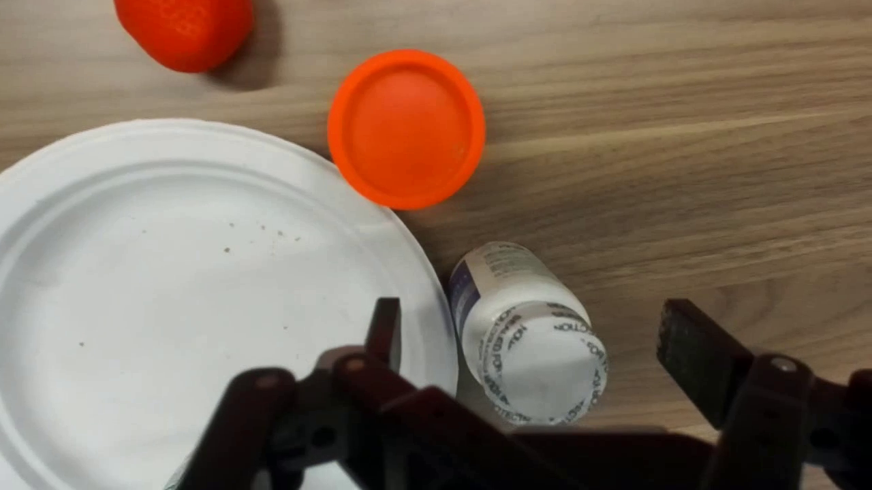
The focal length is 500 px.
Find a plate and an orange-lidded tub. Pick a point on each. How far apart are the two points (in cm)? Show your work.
Plate: pixel (171, 285), depth ≈ 22.2 cm
Orange-lidded tub: pixel (407, 130), depth ≈ 16.4 cm
Offset in the image plane ≈ 12.2 cm
Depth offset = 22.2 - 16.4 = 5.8 cm
Straight-line distance = √(offset in the image plane² + depth offset²) = √(12.2² + 5.8²) = 13.5 cm
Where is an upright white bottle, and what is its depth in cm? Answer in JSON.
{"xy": [532, 333], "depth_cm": 15.1}
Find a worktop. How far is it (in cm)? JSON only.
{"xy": [681, 149], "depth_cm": 22.6}
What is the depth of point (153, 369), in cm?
23.3
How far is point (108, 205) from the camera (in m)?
0.202
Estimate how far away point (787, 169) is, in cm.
23.2
